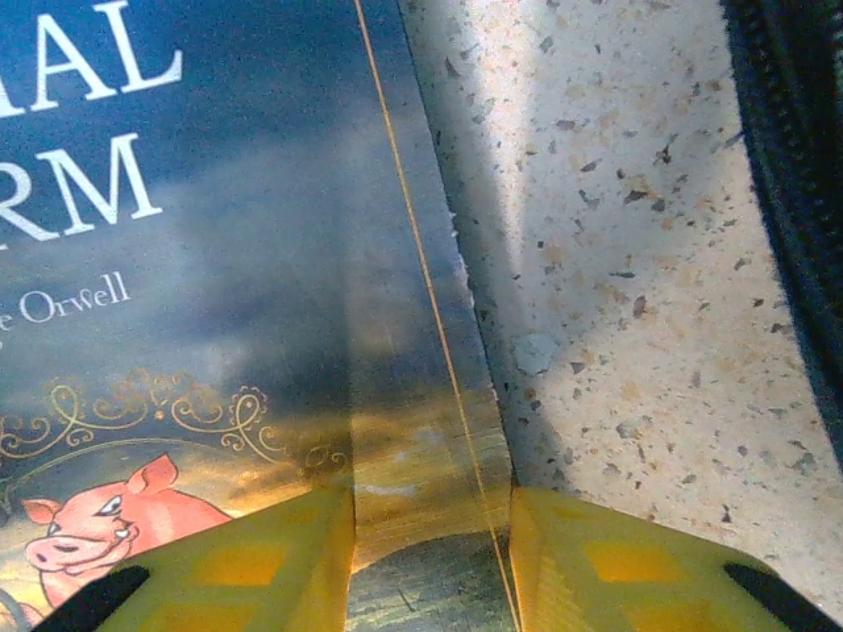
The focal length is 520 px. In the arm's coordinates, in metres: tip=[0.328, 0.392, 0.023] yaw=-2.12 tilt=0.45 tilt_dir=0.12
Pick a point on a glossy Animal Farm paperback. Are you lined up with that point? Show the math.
Glossy Animal Farm paperback: pixel (198, 263)
Where the gripper would land: (432, 510)
Offset right in the picture ≈ -0.037 m
Offset up in the picture ≈ 0.044 m
Picture right, in the arm's axes = (cos(yaw), sin(yaw)) = (cos(-2.12), sin(-2.12)) = (-0.522, -0.853)
Picture up, in the arm's axes = (-sin(yaw), cos(yaw)) = (0.853, -0.522)
Move = offset right × picture right + offset up × picture up = -0.037 × (-0.522, -0.853) + 0.044 × (0.853, -0.522) = (0.057, 0.009) m
Target = tip + move = (0.328, 0.392) + (0.057, 0.009) = (0.385, 0.401) m
Distance to move = √(0.057² + 0.009²) = 0.058 m
Lined up (within 0.02 m)? 0.058 ≥ 0.02, so no
